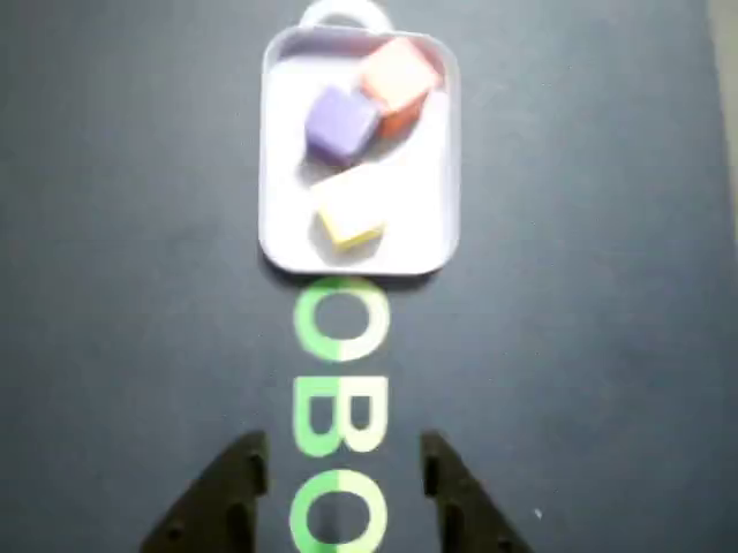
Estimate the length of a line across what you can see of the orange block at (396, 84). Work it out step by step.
Real size: about 3.3 cm
Edge pixels: (373, 52), (419, 116)
Apparent size = sqrt((419 - 373)^2 + (116 - 52)^2) = 79 px
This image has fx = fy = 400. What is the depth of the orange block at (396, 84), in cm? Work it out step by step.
Distance from the camera = focal length * real size / apparent size = 400 * 3.3 / 79 = 16.7 cm
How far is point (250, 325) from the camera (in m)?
0.167
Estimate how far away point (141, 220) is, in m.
0.163
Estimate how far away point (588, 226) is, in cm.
18.8
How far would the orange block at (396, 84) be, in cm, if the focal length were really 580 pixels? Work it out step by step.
Distance from the camera = focal length * real size / apparent size = 580 * 3.3 / 79 = 24.2 cm
